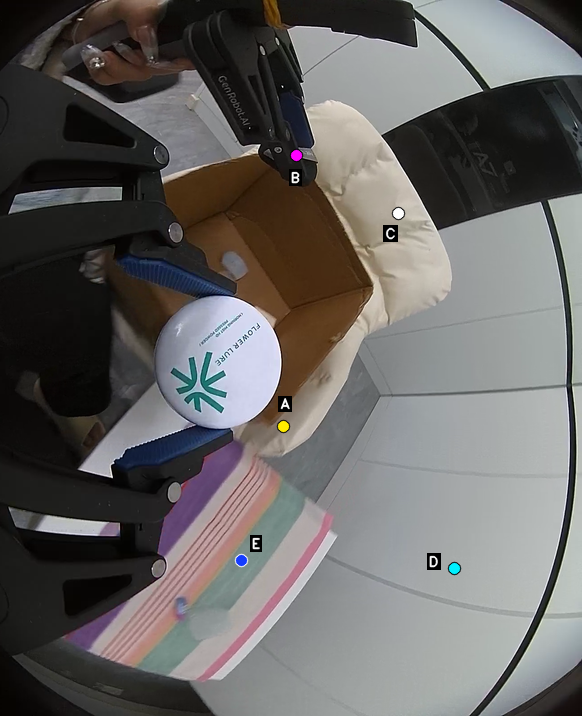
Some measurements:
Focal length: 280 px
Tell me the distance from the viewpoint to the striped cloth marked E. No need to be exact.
Approximately 0.39 meters.
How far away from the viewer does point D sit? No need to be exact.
Its depth is about 0.53 meters.
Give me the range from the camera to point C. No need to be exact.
Looks like 0.48 meters.
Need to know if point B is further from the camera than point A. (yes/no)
No.
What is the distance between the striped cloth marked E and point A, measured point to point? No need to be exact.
Just about 0.27 meters.
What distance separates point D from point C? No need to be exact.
Roughly 0.94 meters in a straight line.
